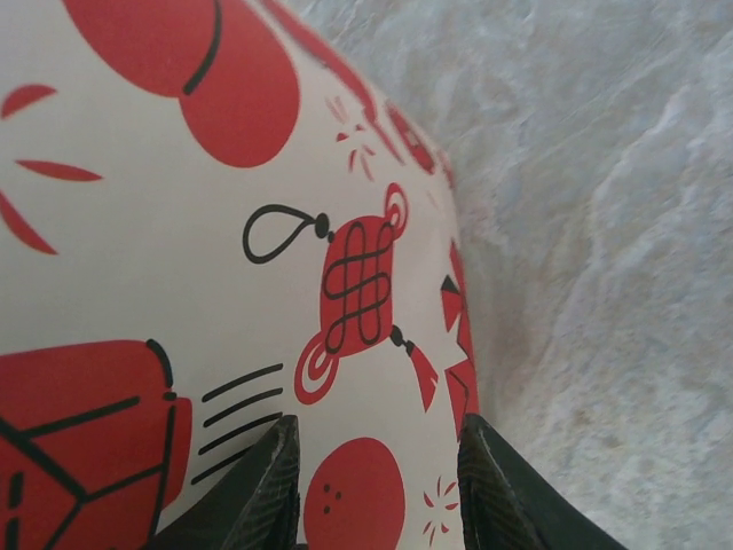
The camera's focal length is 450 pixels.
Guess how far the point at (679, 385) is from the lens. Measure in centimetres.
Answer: 16.9 cm
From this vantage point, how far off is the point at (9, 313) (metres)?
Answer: 0.063 m
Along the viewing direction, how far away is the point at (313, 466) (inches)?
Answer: 4.3 in
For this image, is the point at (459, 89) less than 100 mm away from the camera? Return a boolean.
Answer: false
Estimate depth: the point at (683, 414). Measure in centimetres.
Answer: 16.6 cm
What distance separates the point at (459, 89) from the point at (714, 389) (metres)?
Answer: 0.205 m
